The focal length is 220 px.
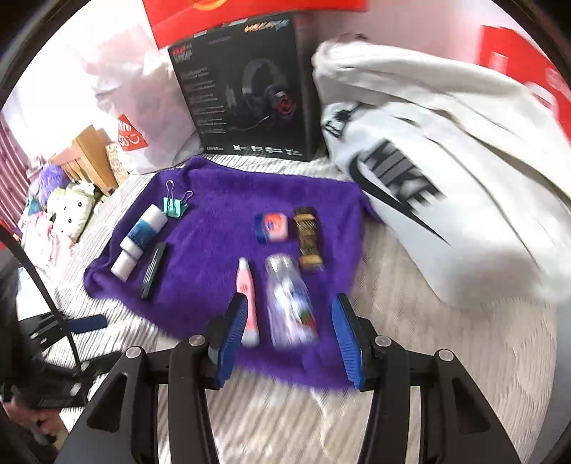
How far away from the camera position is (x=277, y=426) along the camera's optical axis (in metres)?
0.143

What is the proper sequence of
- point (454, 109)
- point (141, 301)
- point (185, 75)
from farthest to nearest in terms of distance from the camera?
point (185, 75) → point (141, 301) → point (454, 109)

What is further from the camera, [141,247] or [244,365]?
[141,247]

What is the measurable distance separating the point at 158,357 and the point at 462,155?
22.5 centimetres

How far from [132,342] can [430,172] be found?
0.358 m

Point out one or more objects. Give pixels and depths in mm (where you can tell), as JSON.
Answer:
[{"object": "pink pen", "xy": [251, 318]}, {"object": "black flat stick", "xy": [153, 270], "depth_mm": 232}, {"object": "blue label", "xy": [139, 237], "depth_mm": 244}, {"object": "clear pill bottle", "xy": [289, 300]}, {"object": "brown lighter", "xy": [309, 237], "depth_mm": 233}, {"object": "blue-lidded jar", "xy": [271, 227], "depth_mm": 235}]

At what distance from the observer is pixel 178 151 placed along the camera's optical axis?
0.359 meters

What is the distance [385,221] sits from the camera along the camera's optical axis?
8.70 inches

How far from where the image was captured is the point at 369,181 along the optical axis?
0.712 ft

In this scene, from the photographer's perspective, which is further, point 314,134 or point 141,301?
point 314,134

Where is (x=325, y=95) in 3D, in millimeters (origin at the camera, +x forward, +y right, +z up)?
(233, 45, 190)

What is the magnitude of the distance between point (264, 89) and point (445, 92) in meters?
0.222

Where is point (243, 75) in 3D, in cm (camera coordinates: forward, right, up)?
(23.0, -6.3, 22.7)

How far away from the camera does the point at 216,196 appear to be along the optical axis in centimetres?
30.2

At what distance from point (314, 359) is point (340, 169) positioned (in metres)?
0.223

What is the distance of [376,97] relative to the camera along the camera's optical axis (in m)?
0.186

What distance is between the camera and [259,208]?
0.910ft

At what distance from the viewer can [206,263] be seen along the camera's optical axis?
0.790 ft
